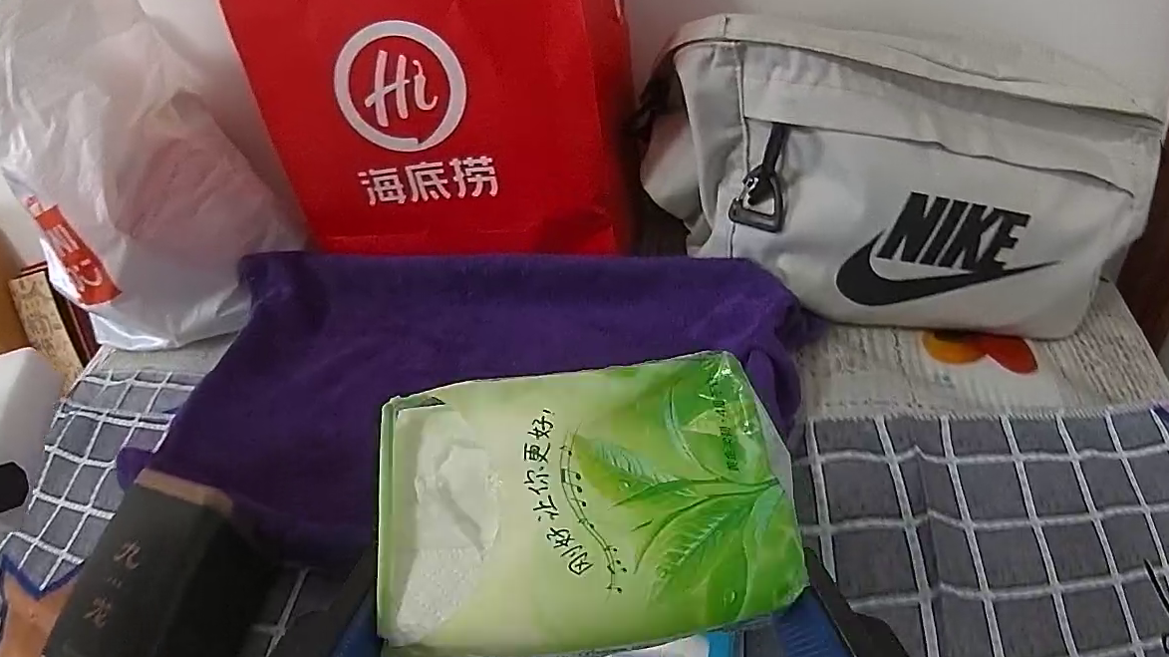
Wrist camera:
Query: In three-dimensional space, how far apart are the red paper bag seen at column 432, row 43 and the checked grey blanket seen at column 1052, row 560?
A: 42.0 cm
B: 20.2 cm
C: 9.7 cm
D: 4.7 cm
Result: A
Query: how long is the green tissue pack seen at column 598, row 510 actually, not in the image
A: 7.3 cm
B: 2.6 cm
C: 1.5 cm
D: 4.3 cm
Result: A
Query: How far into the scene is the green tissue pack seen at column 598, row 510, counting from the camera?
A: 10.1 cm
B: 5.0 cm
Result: A
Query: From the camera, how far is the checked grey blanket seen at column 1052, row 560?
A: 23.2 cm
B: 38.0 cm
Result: A
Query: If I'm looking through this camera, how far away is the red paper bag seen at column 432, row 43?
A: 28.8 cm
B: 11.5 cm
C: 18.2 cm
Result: A
